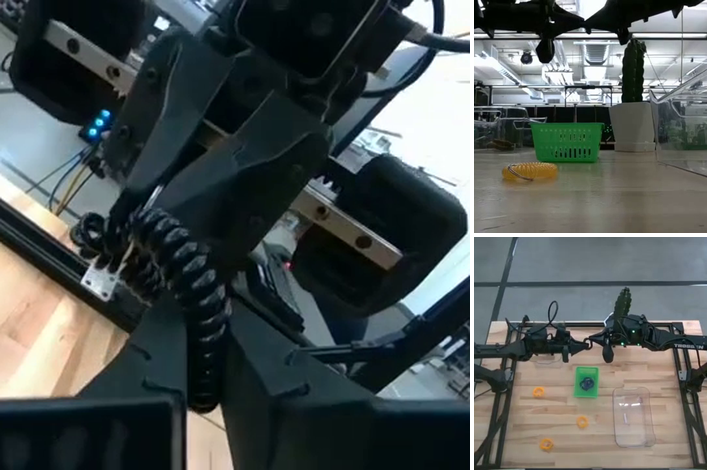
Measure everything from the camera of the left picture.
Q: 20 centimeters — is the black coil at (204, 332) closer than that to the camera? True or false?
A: True.
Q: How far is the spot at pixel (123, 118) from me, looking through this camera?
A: Roughly 15.8 centimeters.
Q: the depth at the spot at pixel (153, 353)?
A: Roughly 7.1 centimeters.
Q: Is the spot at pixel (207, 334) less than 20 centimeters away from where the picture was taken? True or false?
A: True.
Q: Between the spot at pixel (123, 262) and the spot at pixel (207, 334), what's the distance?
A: Roughly 3.6 centimeters.
